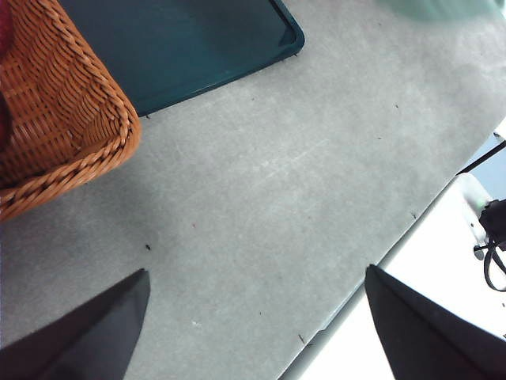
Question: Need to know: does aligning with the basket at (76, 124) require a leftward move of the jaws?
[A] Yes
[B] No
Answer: A

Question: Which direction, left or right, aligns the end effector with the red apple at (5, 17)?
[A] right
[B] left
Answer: B

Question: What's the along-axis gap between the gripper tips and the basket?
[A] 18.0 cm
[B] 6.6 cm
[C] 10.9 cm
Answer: A

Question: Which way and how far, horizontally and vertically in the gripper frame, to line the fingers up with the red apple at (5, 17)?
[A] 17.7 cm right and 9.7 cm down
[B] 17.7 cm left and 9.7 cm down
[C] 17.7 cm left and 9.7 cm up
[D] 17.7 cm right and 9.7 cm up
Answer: C

